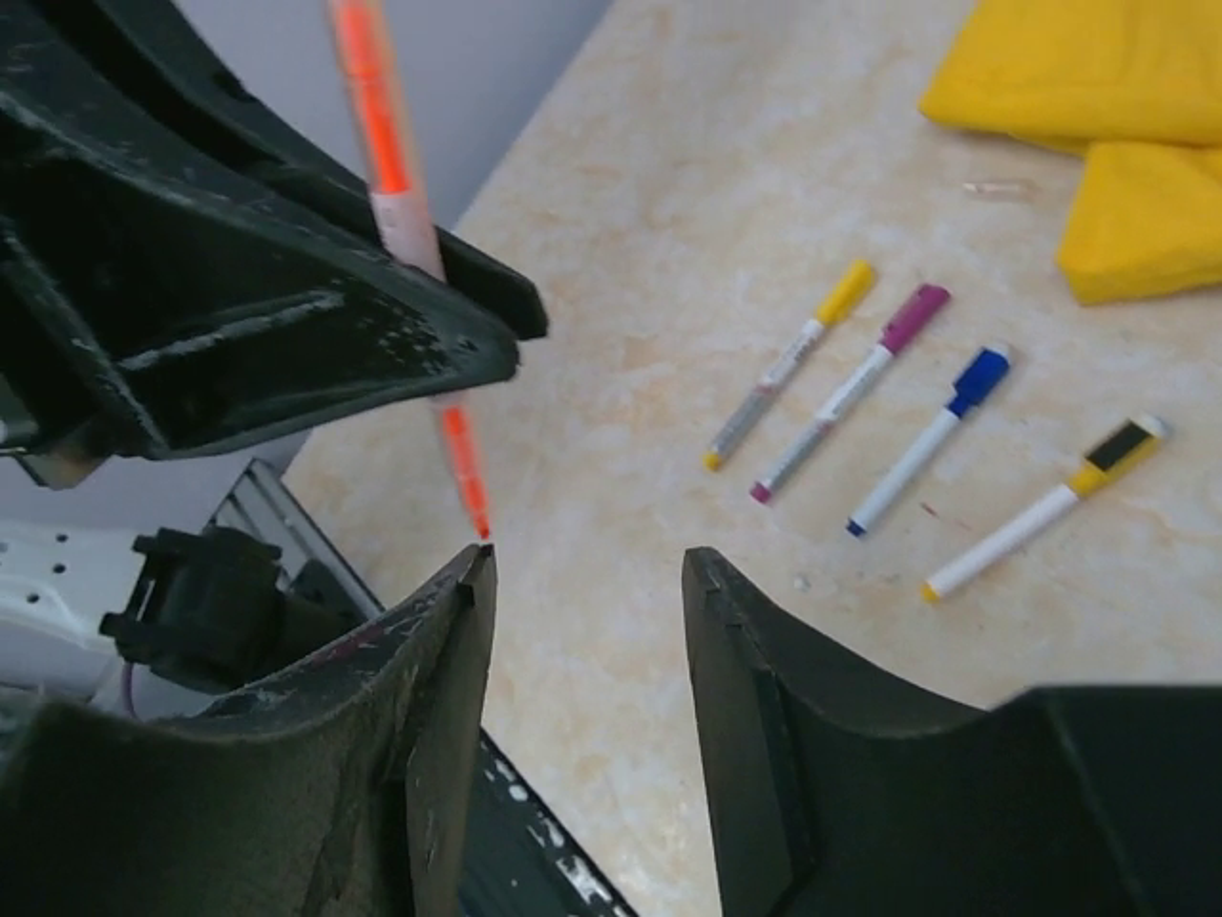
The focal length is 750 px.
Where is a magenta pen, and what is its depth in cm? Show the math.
Location: (930, 297)
Opposite edges: (755, 497), (939, 287)
Size in pixels = √((939 − 755)² + (497 − 287)²) = 279 px
True size ≈ 13.8 cm
Distance = focal length × true size ÷ size in pixels = 750 × 13.8 ÷ 279 = 37.1 cm
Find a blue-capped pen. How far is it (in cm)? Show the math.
Location: (986, 371)
Opposite edges: (852, 531), (1005, 348)
Size in pixels = √((1005 − 852)² + (531 − 348)²) = 239 px
True size ≈ 10.7 cm
Distance = focal length × true size ÷ size in pixels = 750 × 10.7 ÷ 239 = 33.6 cm
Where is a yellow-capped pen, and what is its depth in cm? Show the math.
Location: (1138, 438)
Opposite edges: (932, 601), (1160, 420)
Size in pixels = √((1160 − 932)² + (601 − 420)²) = 291 px
True size ≈ 11.0 cm
Distance = focal length × true size ÷ size in pixels = 750 × 11.0 ÷ 291 = 28.4 cm
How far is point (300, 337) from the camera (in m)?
0.152
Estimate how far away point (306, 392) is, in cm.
16.1
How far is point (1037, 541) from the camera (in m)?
0.302
